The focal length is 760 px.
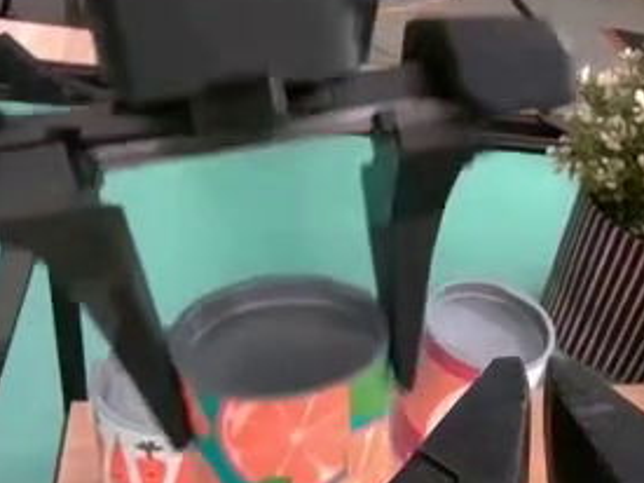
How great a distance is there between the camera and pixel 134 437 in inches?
12.52

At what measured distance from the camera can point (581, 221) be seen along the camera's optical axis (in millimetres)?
484

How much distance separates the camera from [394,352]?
0.742 feet

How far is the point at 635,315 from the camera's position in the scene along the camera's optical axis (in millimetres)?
465

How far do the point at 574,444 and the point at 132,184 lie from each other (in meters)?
0.566

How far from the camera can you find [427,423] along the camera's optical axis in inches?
14.05

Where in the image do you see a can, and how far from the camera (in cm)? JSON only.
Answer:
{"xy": [284, 416], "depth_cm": 20.4}

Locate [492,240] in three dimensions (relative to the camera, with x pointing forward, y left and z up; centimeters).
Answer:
(61.7, -14.1, 0.1)

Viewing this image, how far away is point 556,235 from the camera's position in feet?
2.081

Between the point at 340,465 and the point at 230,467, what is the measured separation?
30 millimetres

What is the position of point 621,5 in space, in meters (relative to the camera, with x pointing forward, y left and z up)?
(3.803, -1.556, 1.232)

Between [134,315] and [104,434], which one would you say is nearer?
[134,315]

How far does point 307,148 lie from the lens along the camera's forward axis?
0.693m

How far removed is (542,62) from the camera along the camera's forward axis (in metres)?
0.202

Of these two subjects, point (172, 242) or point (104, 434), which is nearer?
point (104, 434)

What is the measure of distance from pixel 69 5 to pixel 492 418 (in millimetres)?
2454

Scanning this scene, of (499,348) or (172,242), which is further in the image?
(172,242)

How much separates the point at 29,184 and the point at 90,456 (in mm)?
212
